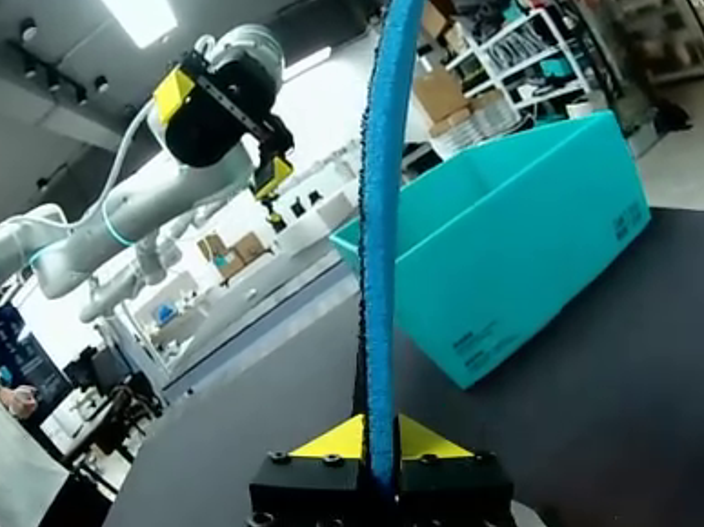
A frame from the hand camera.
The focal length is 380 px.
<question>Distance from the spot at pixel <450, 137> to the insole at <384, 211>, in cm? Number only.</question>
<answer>267.9</answer>
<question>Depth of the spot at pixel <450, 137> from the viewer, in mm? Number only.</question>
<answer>2519</answer>
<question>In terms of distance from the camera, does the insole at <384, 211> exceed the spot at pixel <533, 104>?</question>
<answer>No</answer>
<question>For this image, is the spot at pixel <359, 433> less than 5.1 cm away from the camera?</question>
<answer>No</answer>
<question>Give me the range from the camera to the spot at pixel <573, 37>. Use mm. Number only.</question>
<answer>2244</answer>
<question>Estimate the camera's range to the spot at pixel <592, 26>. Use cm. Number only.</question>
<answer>208.4</answer>
